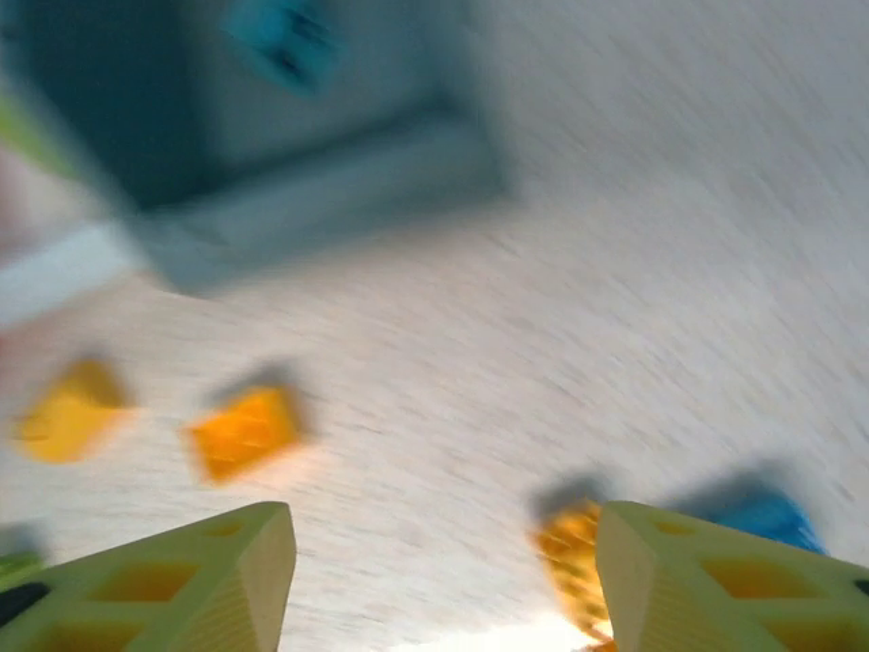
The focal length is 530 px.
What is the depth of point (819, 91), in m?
0.217
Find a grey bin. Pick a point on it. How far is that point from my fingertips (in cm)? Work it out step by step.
Where the fingertips would meet: at (444, 528), depth: about 9.3 cm
Grey bin: at (312, 177), depth: about 19.9 cm
Forward = object depth - fingertip depth = 19.9 - 9.3 = 10.6 cm
Right of the fingertips: about -4.8 cm
Down from the fingertips: about -9.3 cm
Total distance = sqrt(forward^2 + right^2 + down^2) = sqrt(10.6^2 + (-4.8)^2 + (-9.3)^2) = 14.9 cm
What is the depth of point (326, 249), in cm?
21.7
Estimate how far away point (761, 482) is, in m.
0.213
